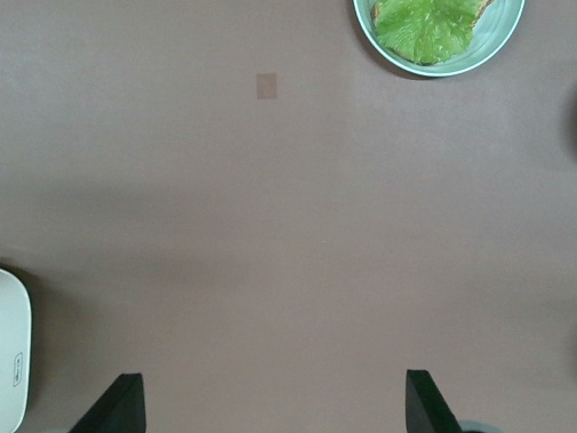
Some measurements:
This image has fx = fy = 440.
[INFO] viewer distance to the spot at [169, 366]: 58.5 centimeters
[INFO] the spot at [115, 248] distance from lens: 55.7 centimeters
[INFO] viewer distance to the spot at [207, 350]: 58.1 centimeters
